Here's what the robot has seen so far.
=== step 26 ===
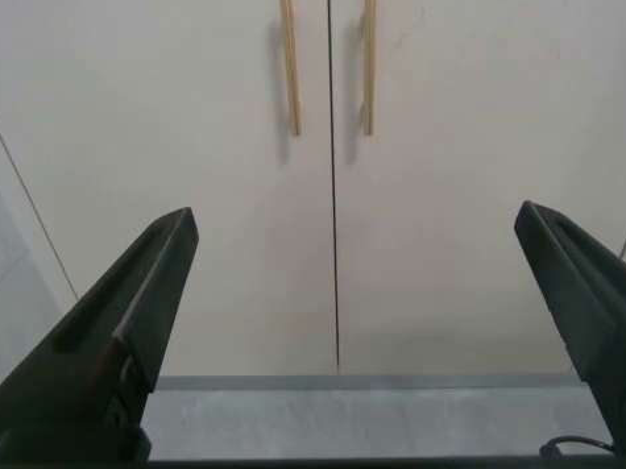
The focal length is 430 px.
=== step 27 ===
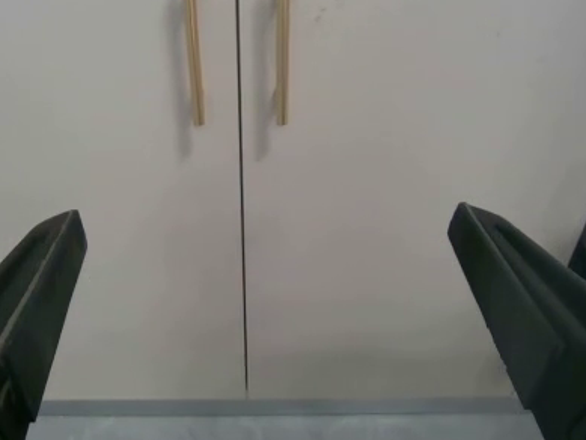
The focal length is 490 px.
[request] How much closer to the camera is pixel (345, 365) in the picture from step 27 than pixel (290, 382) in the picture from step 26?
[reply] 11.1 cm
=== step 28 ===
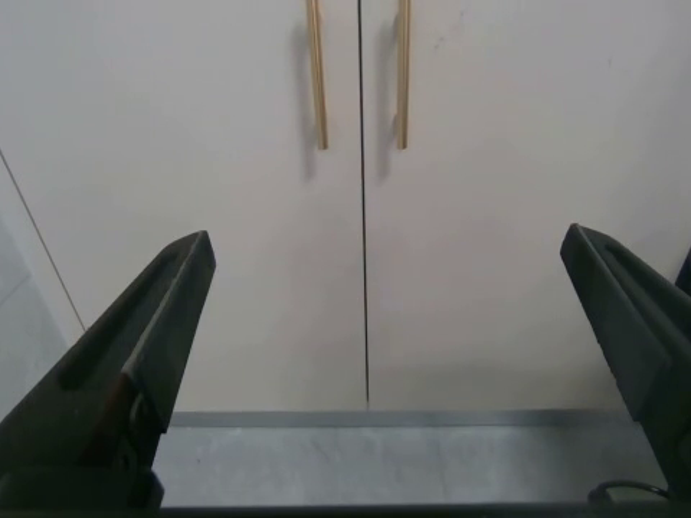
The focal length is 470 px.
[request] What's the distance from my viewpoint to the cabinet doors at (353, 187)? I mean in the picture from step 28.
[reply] 49.8 cm
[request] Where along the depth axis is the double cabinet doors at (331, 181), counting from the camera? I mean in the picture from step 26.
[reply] 50.5 cm
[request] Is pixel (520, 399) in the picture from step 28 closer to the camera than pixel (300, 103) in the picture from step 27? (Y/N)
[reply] N
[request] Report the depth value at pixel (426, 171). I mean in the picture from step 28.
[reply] 48.5 cm
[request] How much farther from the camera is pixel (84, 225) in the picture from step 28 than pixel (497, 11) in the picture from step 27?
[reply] 9.3 cm
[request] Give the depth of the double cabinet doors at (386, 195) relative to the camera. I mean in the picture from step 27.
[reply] 53.2 cm
